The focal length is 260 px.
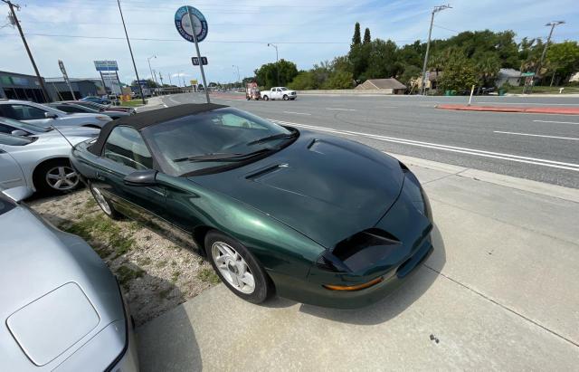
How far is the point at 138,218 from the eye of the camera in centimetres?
267

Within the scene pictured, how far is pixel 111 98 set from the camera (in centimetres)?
5275

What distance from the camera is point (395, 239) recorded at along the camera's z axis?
5.37ft

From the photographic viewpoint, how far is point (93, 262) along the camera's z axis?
5.24 feet

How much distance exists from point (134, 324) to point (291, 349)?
45.3 inches

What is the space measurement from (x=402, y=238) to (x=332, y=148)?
1247 mm

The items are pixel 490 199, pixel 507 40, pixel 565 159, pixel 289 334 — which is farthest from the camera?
pixel 507 40

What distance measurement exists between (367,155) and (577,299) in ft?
5.83

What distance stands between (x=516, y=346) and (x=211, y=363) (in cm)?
180

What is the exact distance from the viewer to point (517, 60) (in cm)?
6194

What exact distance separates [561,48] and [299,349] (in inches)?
3555

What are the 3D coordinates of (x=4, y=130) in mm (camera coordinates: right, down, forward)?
(-5545, -1072, 5043)

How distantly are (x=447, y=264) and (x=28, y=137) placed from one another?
6.45 m

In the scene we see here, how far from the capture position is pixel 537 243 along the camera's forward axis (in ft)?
7.47

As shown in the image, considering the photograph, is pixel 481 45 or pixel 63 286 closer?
pixel 63 286

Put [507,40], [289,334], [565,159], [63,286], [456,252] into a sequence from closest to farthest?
[63,286], [289,334], [456,252], [565,159], [507,40]

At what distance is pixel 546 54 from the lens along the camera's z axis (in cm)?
5944

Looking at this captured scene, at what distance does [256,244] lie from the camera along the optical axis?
162cm

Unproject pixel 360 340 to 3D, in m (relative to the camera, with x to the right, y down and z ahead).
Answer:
(0.44, 0.97, 1.62)

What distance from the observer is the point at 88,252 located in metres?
1.67

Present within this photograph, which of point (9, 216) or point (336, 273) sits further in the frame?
point (9, 216)

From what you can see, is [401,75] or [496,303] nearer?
[496,303]

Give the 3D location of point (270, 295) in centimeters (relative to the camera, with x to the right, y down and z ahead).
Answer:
(-14, 77, 183)
